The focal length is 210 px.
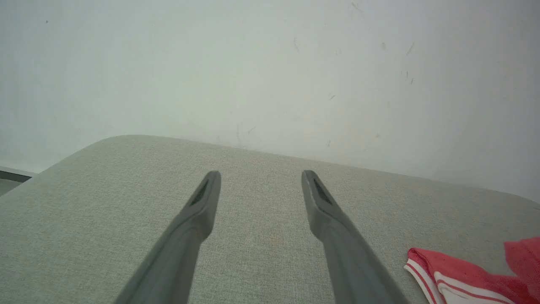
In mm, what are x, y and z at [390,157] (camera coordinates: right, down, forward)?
(357, 35, 604)

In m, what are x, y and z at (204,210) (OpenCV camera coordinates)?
(-0.024, 0.024, 0.078)

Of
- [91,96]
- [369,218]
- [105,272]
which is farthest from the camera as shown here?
[91,96]

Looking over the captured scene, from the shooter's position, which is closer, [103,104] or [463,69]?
[463,69]

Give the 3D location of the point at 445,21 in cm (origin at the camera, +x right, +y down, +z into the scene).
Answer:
(39.3, -27.7, 44.0)

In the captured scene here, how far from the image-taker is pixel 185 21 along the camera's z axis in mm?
483

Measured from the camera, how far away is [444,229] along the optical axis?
0.276 meters

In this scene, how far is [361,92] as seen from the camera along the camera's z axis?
0.527 metres

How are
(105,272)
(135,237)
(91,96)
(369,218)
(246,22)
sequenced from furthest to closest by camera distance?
1. (91,96)
2. (246,22)
3. (369,218)
4. (135,237)
5. (105,272)

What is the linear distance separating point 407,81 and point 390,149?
0.621 feet

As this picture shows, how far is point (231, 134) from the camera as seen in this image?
611 mm

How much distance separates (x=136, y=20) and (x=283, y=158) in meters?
0.484

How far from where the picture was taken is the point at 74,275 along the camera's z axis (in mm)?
184

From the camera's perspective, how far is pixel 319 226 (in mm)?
76

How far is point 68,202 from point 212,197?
0.297 m

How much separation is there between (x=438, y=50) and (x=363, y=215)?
45.2 centimetres

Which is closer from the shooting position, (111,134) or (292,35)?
(292,35)

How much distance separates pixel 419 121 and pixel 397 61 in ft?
0.596

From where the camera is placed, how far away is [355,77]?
512 mm

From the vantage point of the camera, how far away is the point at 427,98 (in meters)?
0.520

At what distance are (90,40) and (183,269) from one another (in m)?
0.703

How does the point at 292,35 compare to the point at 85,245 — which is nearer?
the point at 85,245

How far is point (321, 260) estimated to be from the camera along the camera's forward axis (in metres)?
0.222
